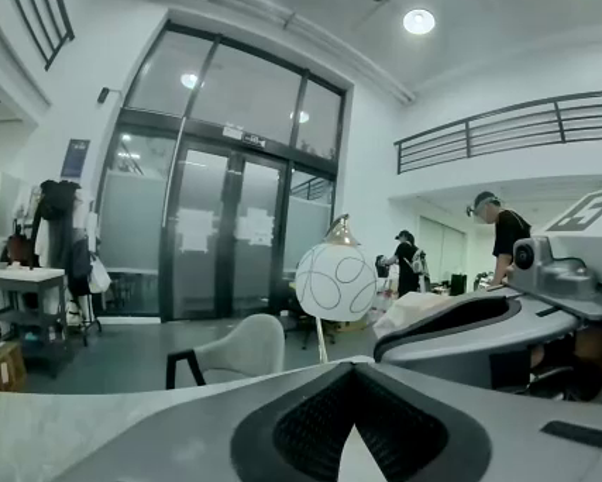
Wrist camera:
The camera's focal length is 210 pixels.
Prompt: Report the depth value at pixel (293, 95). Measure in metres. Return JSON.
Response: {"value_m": 3.40}

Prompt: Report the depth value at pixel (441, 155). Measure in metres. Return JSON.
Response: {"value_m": 3.05}

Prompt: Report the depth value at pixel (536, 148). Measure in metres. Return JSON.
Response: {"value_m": 1.66}

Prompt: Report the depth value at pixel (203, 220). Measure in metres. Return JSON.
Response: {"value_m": 2.88}

